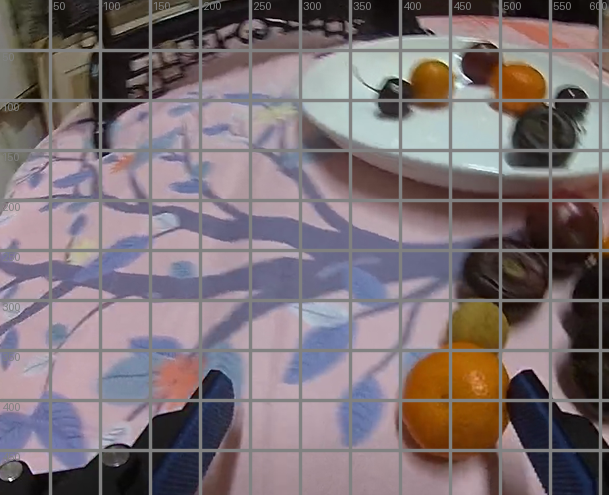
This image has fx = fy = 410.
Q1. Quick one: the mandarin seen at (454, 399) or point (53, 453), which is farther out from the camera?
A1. point (53, 453)

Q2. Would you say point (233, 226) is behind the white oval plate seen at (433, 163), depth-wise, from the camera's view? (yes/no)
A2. yes

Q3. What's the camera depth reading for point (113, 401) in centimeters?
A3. 15.9

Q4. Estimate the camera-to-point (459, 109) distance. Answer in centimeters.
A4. 28.6

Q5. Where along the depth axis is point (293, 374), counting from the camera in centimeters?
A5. 15.6

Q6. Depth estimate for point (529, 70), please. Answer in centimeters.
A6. 26.1

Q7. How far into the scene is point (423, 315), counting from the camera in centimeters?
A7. 16.6

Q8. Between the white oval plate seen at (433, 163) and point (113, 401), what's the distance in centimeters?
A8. 18.5

